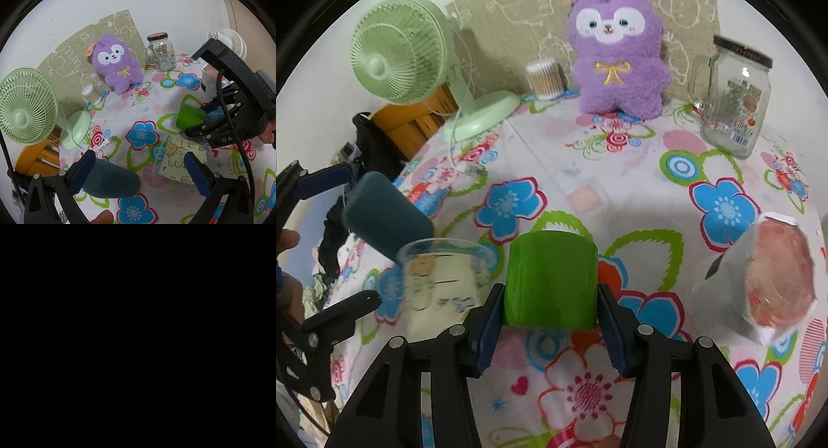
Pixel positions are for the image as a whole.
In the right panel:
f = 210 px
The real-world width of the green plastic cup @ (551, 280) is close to 4.7cm.
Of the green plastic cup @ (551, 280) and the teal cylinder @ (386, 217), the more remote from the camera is the teal cylinder.
